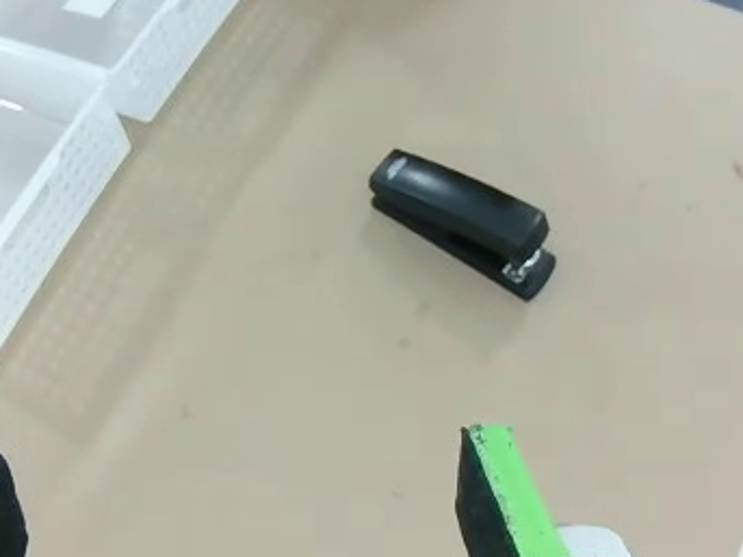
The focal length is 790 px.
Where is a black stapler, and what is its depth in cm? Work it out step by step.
Position in the image: (479, 224)
Edge pixels: (382, 162), (553, 268)
Apparent size = sqrt((553 - 382)**2 + (268 - 162)**2) = 201 px
Actual size ~ 11.8 cm
Distance = focal length * actual size / apparent size = 790 * 11.8 / 201 = 46.4 cm
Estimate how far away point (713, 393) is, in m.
0.402
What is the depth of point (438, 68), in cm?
53.6
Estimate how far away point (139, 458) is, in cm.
45.6
